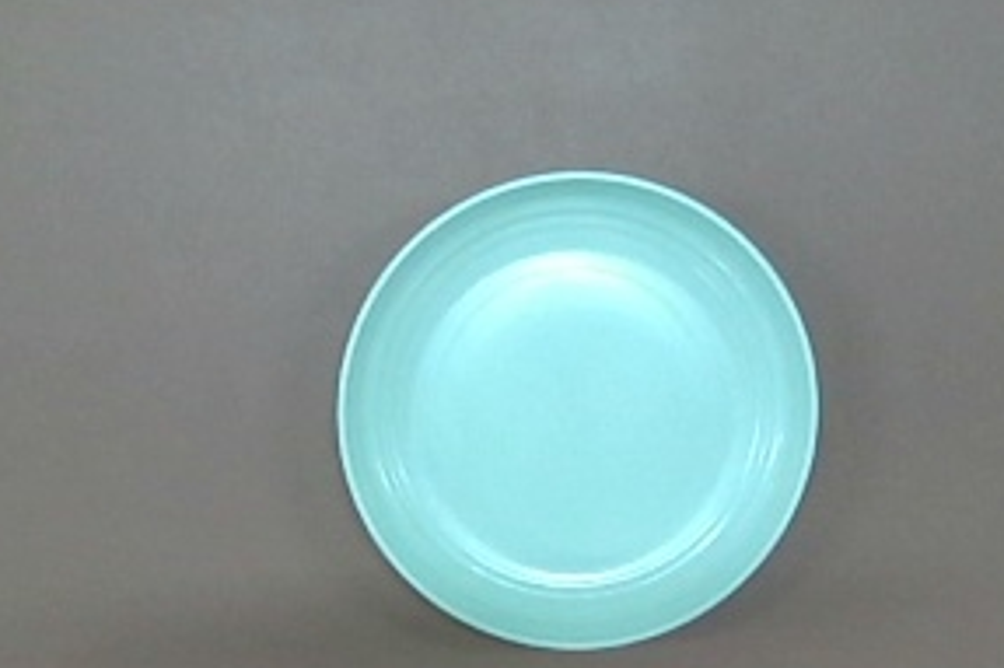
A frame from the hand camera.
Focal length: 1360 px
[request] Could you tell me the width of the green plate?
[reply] 195 mm
